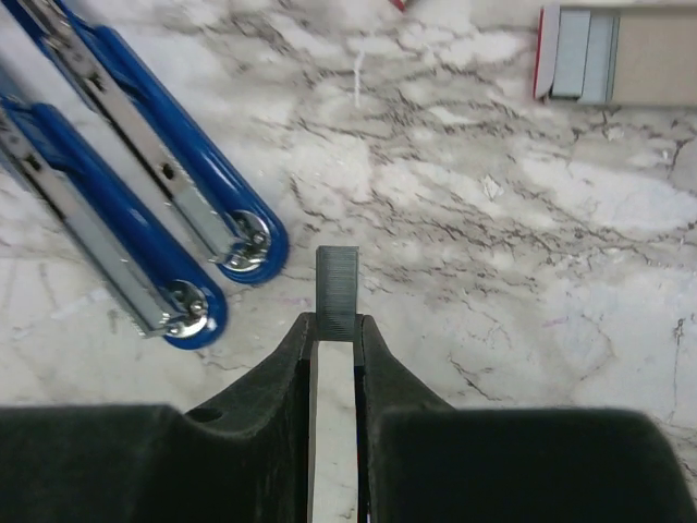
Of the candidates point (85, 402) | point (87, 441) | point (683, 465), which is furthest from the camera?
point (85, 402)

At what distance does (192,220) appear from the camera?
205mm

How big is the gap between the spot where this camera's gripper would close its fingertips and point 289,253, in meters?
0.086

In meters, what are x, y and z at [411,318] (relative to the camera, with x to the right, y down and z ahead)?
(0.029, 0.026, 0.217)

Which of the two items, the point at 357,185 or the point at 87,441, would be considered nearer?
the point at 87,441

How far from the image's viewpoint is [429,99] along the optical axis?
0.701 ft

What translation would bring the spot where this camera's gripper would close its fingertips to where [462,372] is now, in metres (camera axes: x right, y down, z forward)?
(0.054, 0.030, 0.064)

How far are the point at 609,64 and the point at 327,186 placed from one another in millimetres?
132

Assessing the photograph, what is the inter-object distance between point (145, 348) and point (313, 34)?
17.6 cm

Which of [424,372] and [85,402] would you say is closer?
[424,372]

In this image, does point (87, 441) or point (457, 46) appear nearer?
point (87, 441)

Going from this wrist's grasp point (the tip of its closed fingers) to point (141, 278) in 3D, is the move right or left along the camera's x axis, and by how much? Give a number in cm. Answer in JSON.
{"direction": "left", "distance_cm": 9.1}

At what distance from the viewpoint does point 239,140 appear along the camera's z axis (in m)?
0.231

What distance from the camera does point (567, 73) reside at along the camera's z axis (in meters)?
0.195

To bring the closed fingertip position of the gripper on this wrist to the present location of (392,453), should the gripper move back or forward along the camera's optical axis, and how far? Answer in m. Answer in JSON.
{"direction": "back", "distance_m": 0.116}

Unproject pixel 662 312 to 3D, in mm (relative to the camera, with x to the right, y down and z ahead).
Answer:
(134, 22, 197)

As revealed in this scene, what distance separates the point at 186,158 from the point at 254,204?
0.039 m

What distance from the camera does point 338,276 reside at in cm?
14.1

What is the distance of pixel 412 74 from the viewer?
0.215 meters

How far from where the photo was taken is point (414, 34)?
214 millimetres

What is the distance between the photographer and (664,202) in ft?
0.642

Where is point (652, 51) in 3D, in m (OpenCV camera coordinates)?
(0.128, -0.088, 0.195)

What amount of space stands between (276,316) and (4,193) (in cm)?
16.7

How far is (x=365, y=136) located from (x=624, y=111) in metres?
0.112

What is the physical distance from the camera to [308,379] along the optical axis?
92mm

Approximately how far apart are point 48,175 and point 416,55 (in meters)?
0.178

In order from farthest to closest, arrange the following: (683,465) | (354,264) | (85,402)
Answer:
(85,402) > (683,465) > (354,264)
